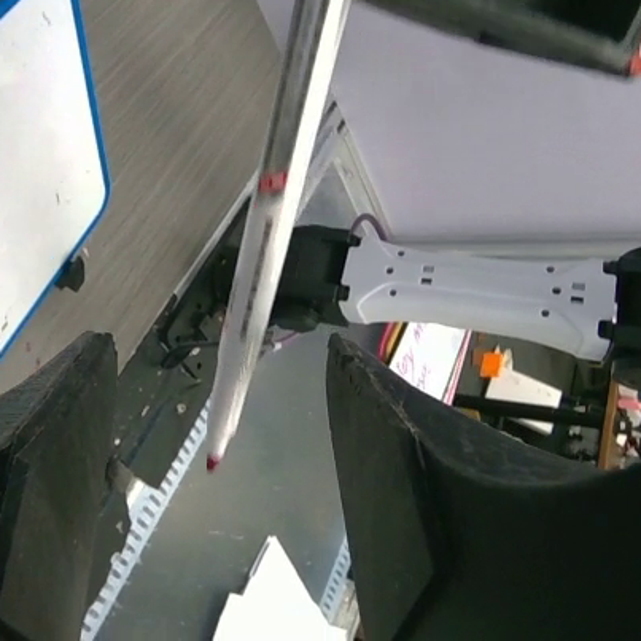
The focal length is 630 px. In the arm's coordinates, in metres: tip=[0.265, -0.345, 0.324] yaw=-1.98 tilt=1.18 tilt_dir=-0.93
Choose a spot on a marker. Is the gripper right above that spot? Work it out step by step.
Marker: at (274, 196)
Going straight down, the gripper lands at: (219, 339)
Gap right in the picture: about -0.005 m (measured in the arm's xy plane; from this camera angle, the point appears right of the landing spot)
Gap up in the picture: about 0.032 m
Picture right, in the arm's axes = (cos(yaw), sin(yaw)) = (cos(-1.98), sin(-1.98)) = (-0.398, -0.917)
Picture up, in the arm's axes = (-sin(yaw), cos(yaw)) = (0.917, -0.398)
Move = gap right * picture right + gap up * picture up = -0.005 * (-0.398, -0.917) + 0.032 * (0.917, -0.398) = (0.031, -0.008) m
Goal = tip + move = (0.265, -0.345) + (0.031, -0.008) = (0.296, -0.353) m
Length of the move = sqrt(0.031^2 + (-0.008)^2) = 0.032 m
Lined up (within 0.02 m)? 0.032 >= 0.02, so no
